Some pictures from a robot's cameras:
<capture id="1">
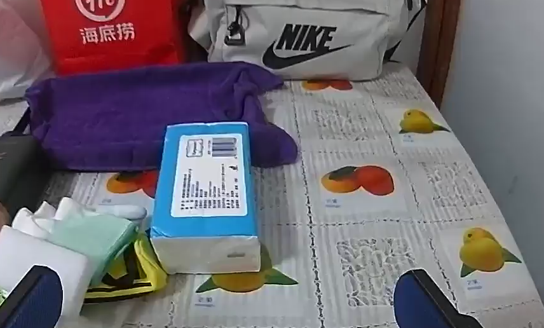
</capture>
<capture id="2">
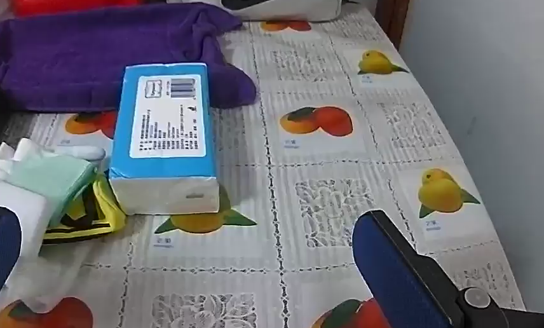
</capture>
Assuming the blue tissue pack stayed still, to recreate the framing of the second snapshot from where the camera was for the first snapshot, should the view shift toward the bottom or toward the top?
toward the bottom
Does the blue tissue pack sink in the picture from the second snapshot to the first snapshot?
yes
